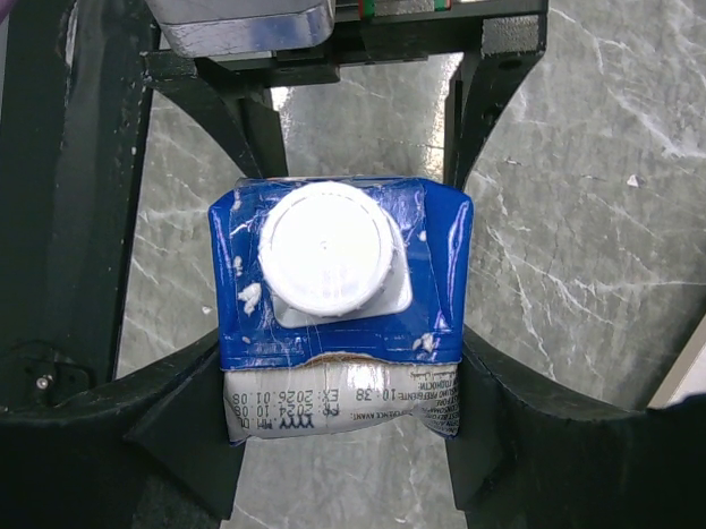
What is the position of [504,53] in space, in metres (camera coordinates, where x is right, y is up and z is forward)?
(0.049, 0.068, 0.141)

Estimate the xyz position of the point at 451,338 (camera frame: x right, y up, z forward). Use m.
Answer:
(0.023, -0.017, 0.105)

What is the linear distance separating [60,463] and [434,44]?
0.563 ft

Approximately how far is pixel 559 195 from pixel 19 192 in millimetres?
464

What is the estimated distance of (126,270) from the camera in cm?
39.6

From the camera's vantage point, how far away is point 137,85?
1.235ft

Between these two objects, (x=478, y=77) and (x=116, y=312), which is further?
(x=116, y=312)

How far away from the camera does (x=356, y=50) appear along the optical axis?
0.629ft

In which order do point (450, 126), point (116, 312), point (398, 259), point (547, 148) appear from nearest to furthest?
point (398, 259), point (450, 126), point (547, 148), point (116, 312)

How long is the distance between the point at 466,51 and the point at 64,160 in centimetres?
36.3

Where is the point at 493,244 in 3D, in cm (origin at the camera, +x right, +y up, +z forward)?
(12.1, 1.8, 38.0)

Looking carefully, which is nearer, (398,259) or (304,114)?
(398,259)

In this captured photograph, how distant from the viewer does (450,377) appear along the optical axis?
106mm

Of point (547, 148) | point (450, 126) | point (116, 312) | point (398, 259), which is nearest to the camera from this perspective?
point (398, 259)

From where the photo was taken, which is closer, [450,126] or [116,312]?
[450,126]

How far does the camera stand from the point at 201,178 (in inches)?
15.14

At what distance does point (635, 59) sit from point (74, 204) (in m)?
0.491

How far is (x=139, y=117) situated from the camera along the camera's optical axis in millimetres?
380

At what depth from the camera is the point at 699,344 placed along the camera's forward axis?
0.323 meters

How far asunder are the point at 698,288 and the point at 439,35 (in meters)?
0.364

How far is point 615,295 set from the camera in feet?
1.249

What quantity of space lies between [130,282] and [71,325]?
6.8cm

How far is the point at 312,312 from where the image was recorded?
9.0cm
